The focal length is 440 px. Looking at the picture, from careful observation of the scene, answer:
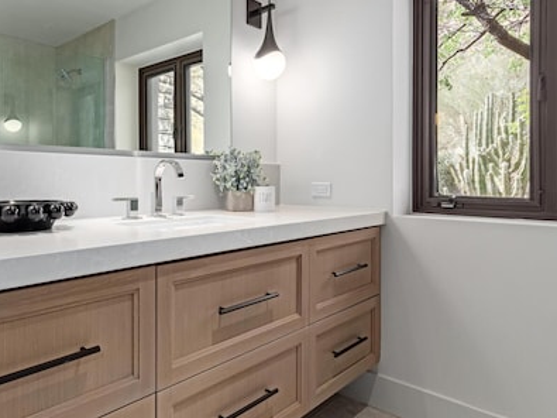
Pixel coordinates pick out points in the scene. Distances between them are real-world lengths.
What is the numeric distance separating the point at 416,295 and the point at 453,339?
0.21 metres

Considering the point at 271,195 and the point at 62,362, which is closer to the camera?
the point at 62,362

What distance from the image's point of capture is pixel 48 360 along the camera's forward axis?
2.82ft

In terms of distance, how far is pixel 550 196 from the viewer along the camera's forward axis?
1780mm

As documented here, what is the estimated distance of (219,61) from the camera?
2.09 meters

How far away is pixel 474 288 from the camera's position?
1.83m

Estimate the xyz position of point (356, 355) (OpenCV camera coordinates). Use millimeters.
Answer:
(313, 597, 1909)

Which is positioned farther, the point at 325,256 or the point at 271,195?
the point at 271,195

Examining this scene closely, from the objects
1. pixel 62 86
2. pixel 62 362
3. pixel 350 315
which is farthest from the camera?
pixel 350 315

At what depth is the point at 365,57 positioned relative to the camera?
2063 mm

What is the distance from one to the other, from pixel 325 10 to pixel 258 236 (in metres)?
1.43

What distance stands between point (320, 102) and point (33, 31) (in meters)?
1.34

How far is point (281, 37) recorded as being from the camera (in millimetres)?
2376

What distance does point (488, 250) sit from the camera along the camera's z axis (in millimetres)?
1787

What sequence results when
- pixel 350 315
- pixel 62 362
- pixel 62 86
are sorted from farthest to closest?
1. pixel 350 315
2. pixel 62 86
3. pixel 62 362

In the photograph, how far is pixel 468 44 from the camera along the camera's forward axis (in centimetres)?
198

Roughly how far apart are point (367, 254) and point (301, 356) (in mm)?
583

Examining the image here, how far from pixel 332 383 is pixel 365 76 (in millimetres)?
1329

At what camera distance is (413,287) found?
78.0 inches

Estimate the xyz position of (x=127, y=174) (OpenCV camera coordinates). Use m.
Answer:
(-0.60, -0.14, 1.71)

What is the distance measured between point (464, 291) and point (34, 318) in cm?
158

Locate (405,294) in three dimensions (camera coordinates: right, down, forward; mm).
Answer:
(544, 364, 2007)

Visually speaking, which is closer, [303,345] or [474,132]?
[303,345]
